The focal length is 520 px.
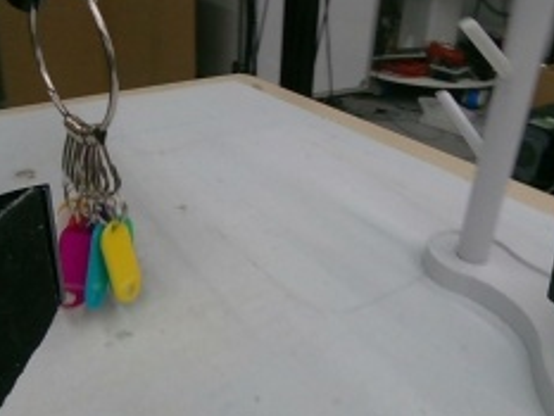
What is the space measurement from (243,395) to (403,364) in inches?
3.32

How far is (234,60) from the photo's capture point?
242.3cm

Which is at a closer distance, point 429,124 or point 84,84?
point 84,84

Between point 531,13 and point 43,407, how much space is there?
1.012 feet

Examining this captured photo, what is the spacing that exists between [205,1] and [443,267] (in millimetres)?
2375

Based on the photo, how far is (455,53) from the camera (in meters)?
2.90

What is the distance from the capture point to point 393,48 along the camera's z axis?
317.4cm

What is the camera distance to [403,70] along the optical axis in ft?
9.78

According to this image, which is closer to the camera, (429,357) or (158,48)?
(429,357)

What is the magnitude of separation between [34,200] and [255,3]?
1518 mm

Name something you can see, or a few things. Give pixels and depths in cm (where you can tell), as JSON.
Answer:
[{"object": "ring", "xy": [77, 41]}, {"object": "post", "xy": [517, 77], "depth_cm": 28.3}]

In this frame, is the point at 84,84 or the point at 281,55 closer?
the point at 281,55

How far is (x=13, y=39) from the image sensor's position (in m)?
1.79

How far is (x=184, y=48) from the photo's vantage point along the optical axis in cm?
212.0

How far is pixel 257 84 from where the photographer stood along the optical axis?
0.81 m

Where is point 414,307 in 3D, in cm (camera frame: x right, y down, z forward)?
(8.1, 5.9, 31.5)

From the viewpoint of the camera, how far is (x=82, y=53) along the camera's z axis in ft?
6.19

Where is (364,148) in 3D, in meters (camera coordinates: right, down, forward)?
(0.090, -0.062, 0.539)
